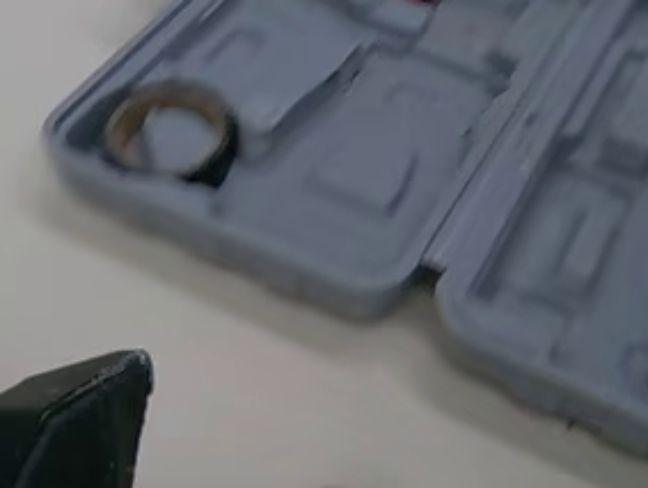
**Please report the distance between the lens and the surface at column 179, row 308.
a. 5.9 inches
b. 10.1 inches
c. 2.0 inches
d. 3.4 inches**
b.

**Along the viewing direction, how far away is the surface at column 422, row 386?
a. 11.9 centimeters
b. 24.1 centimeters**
b.

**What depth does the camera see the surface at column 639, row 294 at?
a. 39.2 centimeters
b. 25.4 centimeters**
b.

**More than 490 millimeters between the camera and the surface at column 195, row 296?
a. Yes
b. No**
b.

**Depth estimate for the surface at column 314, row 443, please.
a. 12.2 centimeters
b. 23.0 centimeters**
b.

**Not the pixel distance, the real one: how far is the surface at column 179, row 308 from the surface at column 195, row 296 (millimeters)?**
6 millimeters

